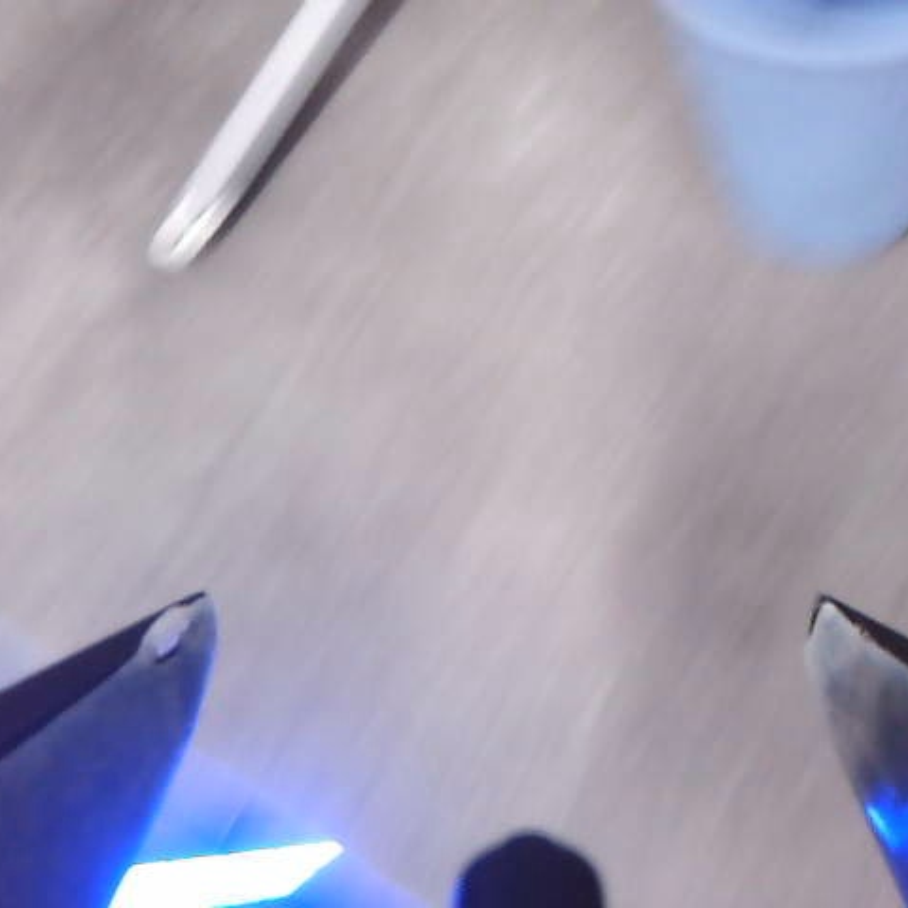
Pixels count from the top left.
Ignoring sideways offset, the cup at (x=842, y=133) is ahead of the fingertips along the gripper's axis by 0.058 metres.
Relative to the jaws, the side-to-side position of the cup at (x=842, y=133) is 0.062 metres right.
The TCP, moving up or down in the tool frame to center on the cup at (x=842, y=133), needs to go 0.070 metres up.
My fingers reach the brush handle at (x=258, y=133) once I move 0.091 metres left, 0.068 metres up and 0.210 metres forward.
